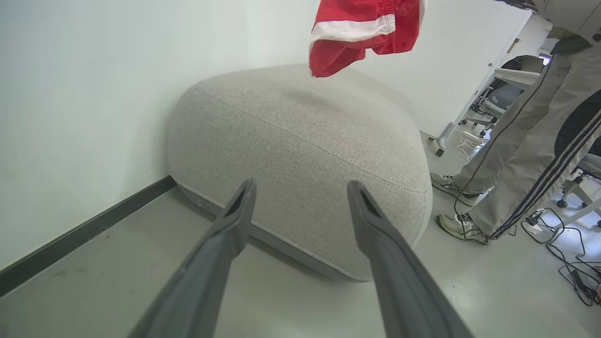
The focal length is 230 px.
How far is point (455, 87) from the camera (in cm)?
163.9
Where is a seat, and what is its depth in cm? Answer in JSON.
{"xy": [300, 155], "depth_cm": 41.1}
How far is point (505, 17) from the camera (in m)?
1.349
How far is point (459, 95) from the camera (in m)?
1.661
